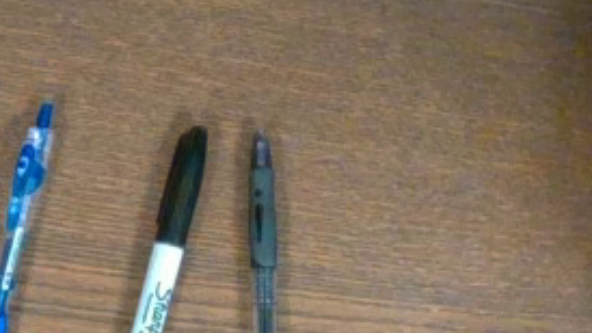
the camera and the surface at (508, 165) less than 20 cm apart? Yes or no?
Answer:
No
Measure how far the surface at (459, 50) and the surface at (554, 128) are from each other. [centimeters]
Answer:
5.2 cm
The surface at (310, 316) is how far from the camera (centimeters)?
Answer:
29.6 cm
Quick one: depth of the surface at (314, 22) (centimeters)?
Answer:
31.7 cm
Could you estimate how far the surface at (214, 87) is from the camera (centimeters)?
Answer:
30.3 cm
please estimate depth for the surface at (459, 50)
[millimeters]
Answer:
329 mm
